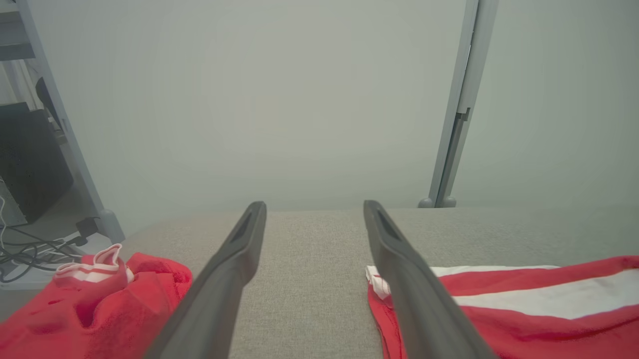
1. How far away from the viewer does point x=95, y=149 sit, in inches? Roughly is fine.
Around 24 in.
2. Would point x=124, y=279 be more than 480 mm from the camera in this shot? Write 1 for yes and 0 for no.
0
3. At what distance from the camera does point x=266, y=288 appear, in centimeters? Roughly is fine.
Around 26 cm.
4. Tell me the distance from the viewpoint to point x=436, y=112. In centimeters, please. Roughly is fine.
Around 62 cm.
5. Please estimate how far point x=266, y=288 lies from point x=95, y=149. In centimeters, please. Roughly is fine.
Around 64 cm.
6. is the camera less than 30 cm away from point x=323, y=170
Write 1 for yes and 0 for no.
0
